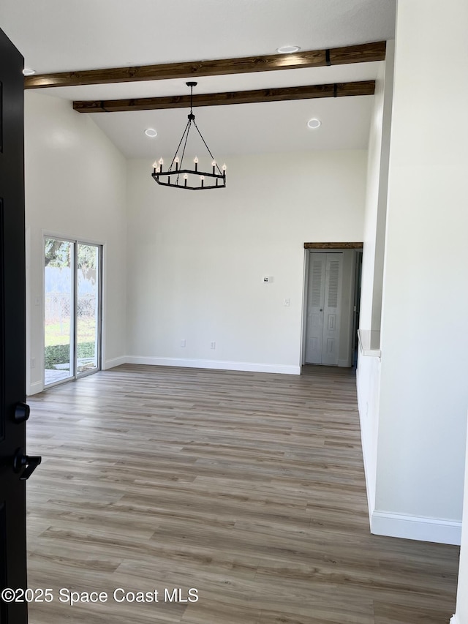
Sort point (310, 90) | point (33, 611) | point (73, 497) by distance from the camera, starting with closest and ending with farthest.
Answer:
point (33, 611), point (73, 497), point (310, 90)

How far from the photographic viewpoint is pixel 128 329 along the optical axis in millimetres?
8562

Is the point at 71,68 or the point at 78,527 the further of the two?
the point at 71,68

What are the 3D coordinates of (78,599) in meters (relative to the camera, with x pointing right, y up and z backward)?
(-0.74, -1.36, -2.13)

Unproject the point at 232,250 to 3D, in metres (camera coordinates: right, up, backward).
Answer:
(-0.03, 1.09, -7.95)

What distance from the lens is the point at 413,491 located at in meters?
2.68

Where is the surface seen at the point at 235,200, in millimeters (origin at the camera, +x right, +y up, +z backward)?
(32, 1965, -7898)

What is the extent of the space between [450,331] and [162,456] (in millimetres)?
2562

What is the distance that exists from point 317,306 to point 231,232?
2.30m

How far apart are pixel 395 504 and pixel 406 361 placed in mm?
874

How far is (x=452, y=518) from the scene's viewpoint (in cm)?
265

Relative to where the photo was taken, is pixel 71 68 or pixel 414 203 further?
pixel 71 68

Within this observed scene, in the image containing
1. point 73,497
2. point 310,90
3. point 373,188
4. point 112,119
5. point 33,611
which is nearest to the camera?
point 33,611

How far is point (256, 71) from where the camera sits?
4668 mm

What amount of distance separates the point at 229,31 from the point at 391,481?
3.80m

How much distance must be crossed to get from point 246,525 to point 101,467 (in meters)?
1.42

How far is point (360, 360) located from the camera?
5793 mm

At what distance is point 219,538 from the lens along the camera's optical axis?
266 centimetres

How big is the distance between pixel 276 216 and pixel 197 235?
1.45 m

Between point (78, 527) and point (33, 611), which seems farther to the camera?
point (78, 527)

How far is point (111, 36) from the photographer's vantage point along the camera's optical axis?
404 centimetres

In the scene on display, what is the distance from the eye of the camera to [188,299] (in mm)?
8180

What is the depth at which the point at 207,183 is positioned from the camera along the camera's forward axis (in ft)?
26.2
